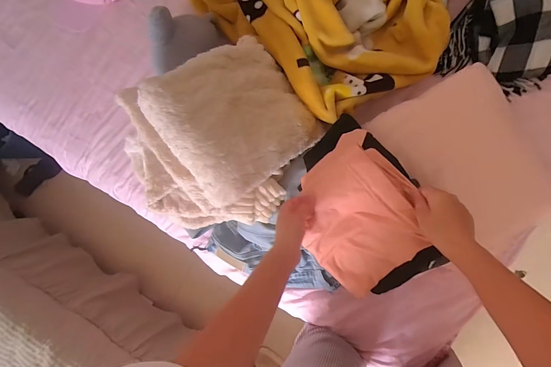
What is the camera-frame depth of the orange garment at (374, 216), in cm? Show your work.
Edges: (321, 138), (447, 264)
Real size across the view ≈ 32.7 cm
Size in the image = sqrt((447 - 321)^2 + (264 - 138)^2) = 178 px
Focal length ≈ 310 px
Depth = focal length * real size / size in the image = 310 * 32.7 / 178 = 56.9 cm
